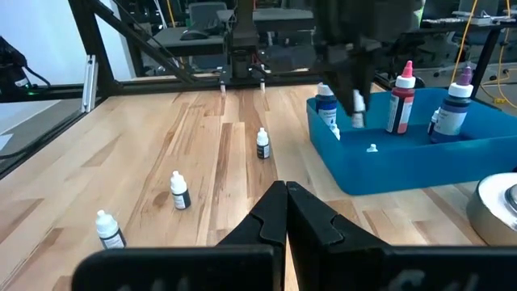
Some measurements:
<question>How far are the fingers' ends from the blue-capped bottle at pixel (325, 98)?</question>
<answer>My estimate: 12.8 inches.</answer>
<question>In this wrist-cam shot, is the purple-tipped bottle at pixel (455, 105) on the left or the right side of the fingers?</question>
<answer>I'd say right.</answer>
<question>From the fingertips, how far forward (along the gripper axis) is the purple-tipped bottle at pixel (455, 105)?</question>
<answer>The purple-tipped bottle at pixel (455, 105) is 11.0 inches ahead.</answer>
